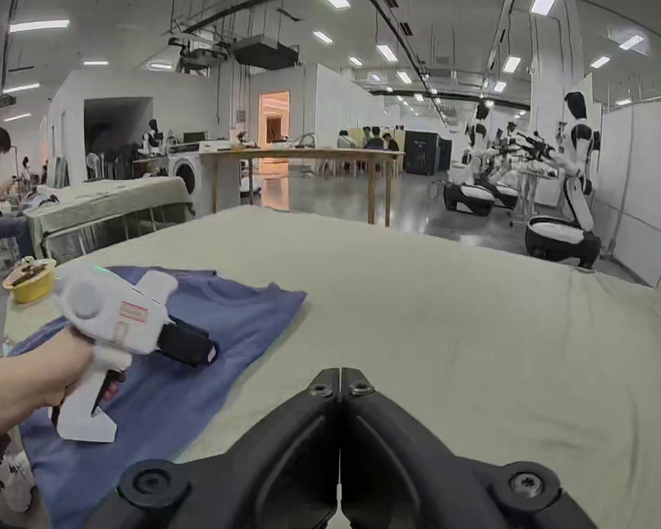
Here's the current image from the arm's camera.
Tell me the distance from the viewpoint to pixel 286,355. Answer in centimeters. Around 40 cm.
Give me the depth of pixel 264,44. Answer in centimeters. Around 491 cm.
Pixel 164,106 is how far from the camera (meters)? Around 5.55 m.
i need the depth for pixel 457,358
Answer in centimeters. Around 39 cm.
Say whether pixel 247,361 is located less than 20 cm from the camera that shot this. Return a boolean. False
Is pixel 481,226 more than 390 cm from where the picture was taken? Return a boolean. False
